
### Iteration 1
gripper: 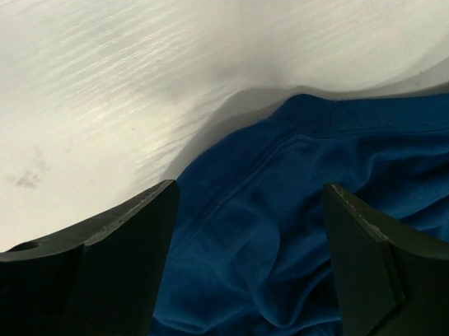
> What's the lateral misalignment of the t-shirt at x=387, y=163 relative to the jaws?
9.0cm to the right

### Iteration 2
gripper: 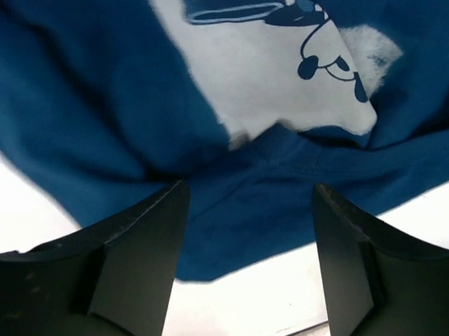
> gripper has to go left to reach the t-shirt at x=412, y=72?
no
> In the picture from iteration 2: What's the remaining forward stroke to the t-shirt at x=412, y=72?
7.5cm
